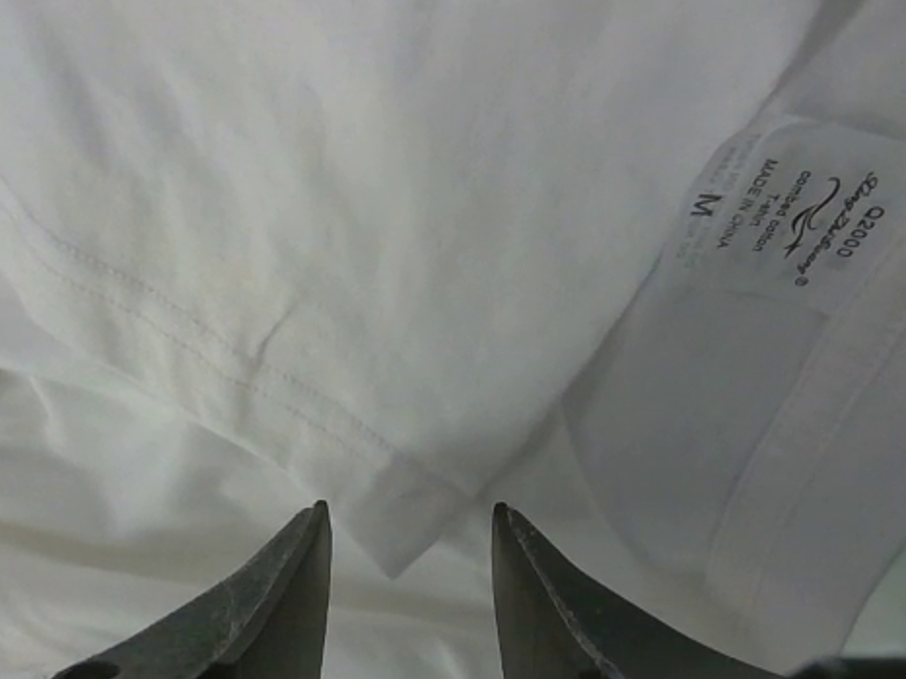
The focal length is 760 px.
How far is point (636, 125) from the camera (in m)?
0.12
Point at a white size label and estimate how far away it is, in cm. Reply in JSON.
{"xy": [796, 209], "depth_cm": 11.5}
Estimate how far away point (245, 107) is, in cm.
13.4
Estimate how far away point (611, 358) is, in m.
0.14
